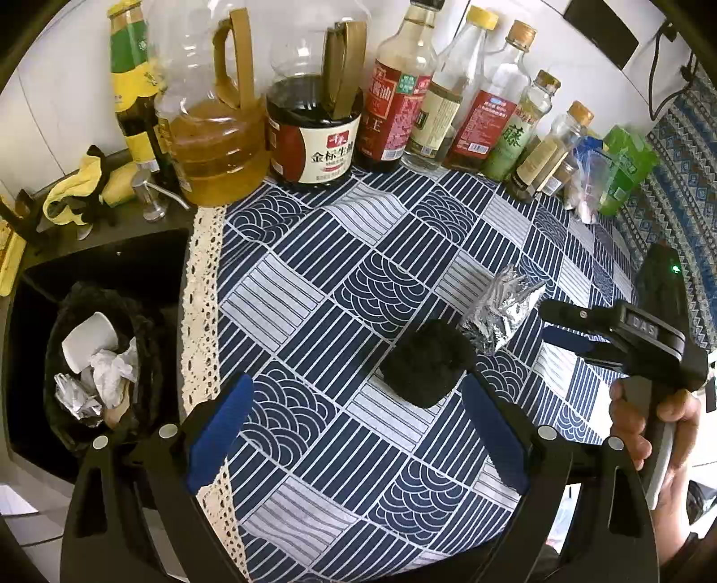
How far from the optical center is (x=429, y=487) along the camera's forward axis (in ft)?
0.67

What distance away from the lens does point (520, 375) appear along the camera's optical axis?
0.861 feet

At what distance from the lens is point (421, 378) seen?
0.684 ft

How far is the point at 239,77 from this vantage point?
0.16 metres

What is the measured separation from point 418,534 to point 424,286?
25.1cm

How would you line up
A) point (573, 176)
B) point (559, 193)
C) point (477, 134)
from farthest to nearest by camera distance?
point (559, 193), point (573, 176), point (477, 134)

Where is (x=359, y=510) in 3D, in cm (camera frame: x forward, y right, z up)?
(18.8, -0.1, -18.2)

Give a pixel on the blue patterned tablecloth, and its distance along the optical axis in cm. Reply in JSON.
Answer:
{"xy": [314, 287], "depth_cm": 26.1}

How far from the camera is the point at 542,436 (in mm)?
63

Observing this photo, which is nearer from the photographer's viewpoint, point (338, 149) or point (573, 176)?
point (338, 149)

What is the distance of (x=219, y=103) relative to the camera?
177 millimetres

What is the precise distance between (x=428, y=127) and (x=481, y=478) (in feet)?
1.28

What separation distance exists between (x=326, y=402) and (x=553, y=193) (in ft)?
1.67

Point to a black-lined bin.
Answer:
(90,359)

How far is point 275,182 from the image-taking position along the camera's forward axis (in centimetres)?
30.1

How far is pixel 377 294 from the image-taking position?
0.27 metres

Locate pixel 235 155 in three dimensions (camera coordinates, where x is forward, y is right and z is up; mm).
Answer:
(231, -126, 144)

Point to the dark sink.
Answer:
(112, 251)

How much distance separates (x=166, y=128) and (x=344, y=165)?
0.20m

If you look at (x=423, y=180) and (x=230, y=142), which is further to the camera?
(x=423, y=180)

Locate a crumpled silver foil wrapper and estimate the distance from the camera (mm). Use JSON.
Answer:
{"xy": [500, 314], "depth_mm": 235}
